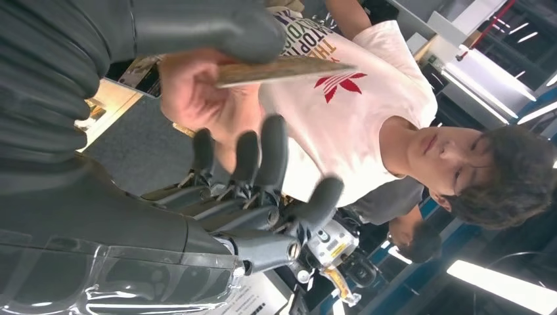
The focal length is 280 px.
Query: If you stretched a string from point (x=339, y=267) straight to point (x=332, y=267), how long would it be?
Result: My estimate is 9.7 cm.
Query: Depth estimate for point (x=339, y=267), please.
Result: Point (x=339, y=267) sits about 193.0 cm away.
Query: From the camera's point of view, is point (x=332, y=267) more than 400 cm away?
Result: No.
